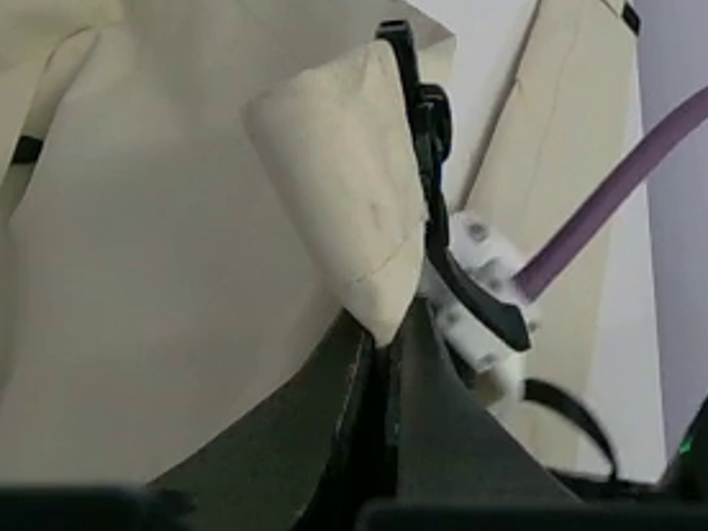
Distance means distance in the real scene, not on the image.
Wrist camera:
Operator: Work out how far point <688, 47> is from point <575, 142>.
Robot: 203 mm
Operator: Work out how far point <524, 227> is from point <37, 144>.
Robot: 354 mm
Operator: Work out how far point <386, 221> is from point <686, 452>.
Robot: 123 mm
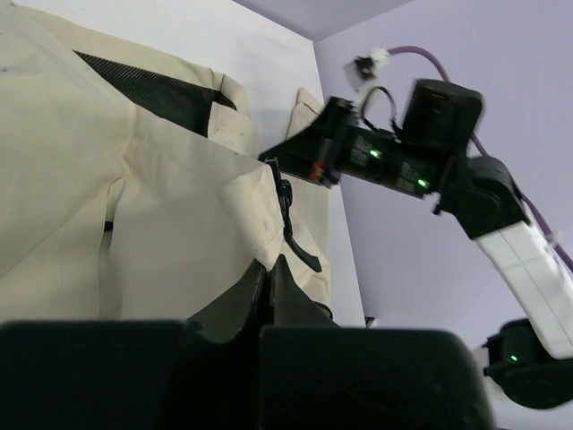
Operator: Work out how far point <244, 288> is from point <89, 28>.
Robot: 378 mm
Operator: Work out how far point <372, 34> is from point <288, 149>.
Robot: 482 mm
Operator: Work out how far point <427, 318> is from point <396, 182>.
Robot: 588 mm
